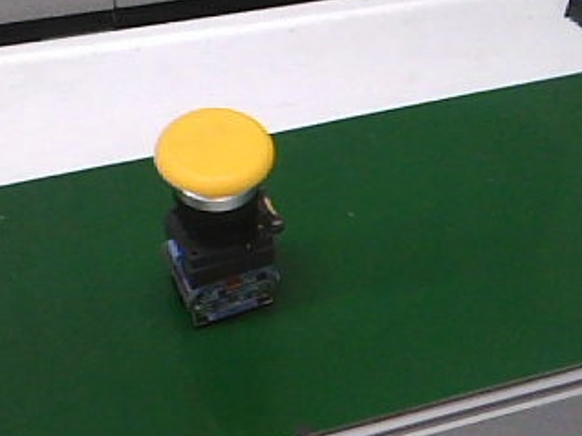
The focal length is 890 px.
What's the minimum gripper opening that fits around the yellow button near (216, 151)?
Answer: To grasp the yellow button near (216, 151), the gripper must open about 3.6 cm.
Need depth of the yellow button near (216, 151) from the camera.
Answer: From the viewpoint of this photo, the yellow button near (216, 151) is 27.4 cm away.
